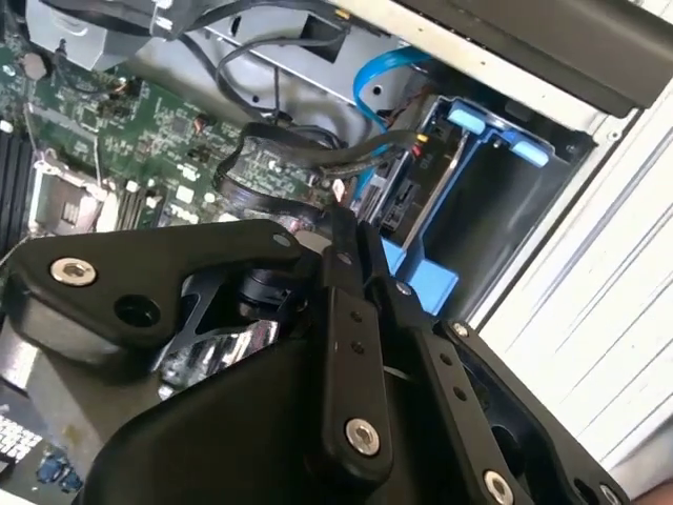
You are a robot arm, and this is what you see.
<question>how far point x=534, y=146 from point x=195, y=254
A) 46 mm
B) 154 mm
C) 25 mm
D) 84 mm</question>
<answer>B</answer>
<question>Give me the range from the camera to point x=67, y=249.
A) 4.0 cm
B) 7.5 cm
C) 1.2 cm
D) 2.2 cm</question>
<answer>B</answer>
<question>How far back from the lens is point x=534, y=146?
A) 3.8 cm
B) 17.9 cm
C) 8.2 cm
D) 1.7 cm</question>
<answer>B</answer>
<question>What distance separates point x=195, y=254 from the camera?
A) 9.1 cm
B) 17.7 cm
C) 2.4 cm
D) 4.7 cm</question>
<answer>A</answer>
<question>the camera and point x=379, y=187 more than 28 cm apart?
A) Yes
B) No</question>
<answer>B</answer>
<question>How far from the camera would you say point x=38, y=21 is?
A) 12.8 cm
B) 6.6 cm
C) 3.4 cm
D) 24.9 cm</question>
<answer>D</answer>
